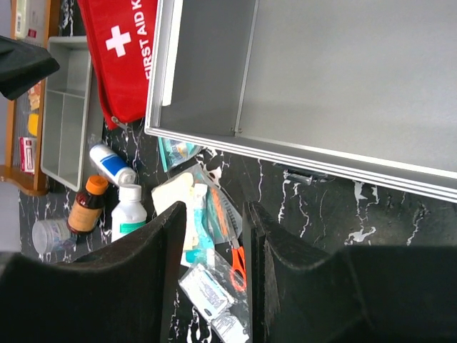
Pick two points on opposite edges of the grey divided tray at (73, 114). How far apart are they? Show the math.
Physical size ≈ 23.6 cm
Edge pixels: (68, 187), (78, 36)
Size in pixels = √((78 - 68)² + (187 - 36)²) = 151 px
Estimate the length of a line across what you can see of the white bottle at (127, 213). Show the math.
Physical size ≈ 4.5 cm
Edge pixels: (111, 213), (146, 213)
Size in pixels = 146 - 111 = 35 px
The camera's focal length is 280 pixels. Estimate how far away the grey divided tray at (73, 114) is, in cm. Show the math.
Depth = focal length × physical size / size in pixels = 280 × 23.6 / 151 = 43.8 cm
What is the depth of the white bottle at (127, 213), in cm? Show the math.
Depth = focal length × physical size / size in pixels = 280 × 4.5 / 35 = 36.0 cm
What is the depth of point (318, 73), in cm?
24.9
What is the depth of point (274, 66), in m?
0.272
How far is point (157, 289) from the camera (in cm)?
8.4
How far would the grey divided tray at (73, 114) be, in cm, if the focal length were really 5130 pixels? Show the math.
Depth = focal length × physical size / size in pixels = 5130 × 23.6 / 151 = 801.8 cm
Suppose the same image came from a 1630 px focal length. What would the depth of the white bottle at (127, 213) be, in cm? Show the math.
Depth = focal length × physical size / size in pixels = 1630 × 4.5 / 35 = 209.6 cm
